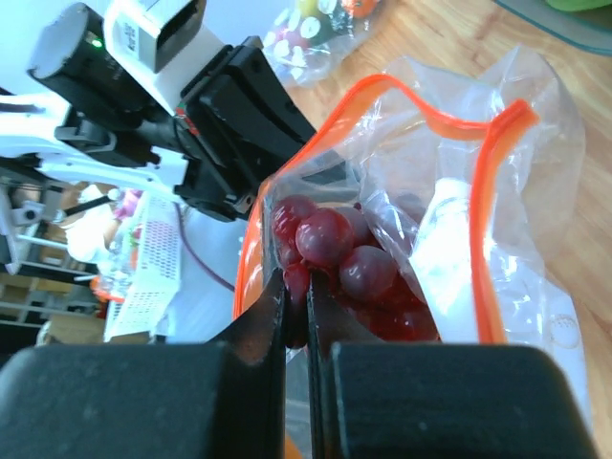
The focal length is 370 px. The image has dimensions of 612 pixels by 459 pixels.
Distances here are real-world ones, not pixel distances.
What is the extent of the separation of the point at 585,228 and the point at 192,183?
40.1cm

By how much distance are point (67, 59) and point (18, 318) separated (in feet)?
16.513

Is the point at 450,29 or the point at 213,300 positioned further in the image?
the point at 213,300

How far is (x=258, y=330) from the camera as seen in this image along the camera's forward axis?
85mm

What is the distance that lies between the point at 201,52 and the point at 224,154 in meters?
0.061

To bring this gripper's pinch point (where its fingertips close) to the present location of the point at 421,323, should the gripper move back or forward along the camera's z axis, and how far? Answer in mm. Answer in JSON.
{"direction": "back", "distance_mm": 20}

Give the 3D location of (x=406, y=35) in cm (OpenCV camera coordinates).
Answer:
(12.6, -23.0, 44.1)

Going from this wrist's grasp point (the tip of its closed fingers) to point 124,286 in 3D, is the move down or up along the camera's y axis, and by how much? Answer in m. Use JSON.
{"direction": "down", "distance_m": 0.130}

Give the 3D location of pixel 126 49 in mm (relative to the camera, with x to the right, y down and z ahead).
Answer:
(-90, -92, 188)

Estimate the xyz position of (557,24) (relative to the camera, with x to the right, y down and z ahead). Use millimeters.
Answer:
(146, -116, 209)

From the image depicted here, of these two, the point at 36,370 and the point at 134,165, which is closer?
the point at 36,370

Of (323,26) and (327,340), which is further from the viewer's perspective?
(323,26)

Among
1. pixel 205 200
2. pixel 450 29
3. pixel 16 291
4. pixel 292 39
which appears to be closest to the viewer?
pixel 450 29

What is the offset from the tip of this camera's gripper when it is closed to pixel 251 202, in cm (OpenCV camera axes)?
(-3.7, -4.0, 13.1)

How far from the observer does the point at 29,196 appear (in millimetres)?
811

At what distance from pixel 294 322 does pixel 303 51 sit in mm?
480

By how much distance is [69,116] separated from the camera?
34.3cm

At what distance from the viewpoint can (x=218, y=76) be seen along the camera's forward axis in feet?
0.709

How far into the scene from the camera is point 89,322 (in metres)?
3.632

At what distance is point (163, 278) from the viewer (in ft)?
2.712

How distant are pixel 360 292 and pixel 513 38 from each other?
31.4 cm

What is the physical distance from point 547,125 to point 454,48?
0.730 feet

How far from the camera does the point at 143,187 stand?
484mm

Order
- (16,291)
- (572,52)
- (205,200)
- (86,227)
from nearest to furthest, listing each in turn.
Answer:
(572,52), (205,200), (86,227), (16,291)

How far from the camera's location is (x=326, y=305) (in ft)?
0.333

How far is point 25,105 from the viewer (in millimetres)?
376

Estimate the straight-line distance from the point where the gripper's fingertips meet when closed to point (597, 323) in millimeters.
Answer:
192
